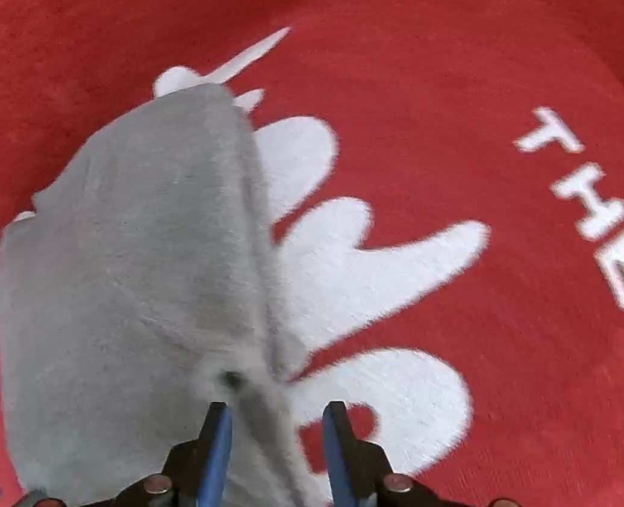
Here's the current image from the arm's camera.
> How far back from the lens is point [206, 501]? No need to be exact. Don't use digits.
sixty-eight millimetres
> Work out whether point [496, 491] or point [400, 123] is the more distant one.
point [400, 123]
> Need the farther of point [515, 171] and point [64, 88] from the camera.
point [64, 88]
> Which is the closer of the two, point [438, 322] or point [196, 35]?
point [438, 322]
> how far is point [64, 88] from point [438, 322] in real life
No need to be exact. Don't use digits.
three hundred thirty-nine millimetres
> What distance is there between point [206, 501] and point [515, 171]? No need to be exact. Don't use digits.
one hundred eighty-two millimetres
